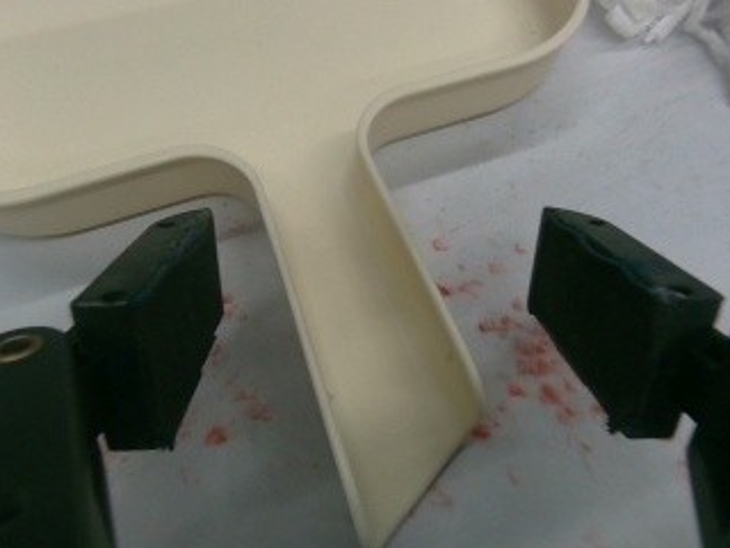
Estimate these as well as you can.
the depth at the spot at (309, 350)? The estimated depth of the spot at (309, 350) from the camera is 103 millimeters.
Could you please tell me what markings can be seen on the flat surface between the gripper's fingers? The surface has scattered red spots and smudges on it.
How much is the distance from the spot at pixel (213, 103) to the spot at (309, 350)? Going straight from the spot at pixel (213, 103) to the spot at (309, 350) covers 77 millimeters.
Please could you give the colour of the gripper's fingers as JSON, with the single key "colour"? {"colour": "black"}
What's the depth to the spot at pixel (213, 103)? The spot at pixel (213, 103) appears at a camera distance of 135 millimeters.
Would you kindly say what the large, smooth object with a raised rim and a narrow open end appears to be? It appears to be a shallow tray with an open-ended spout.
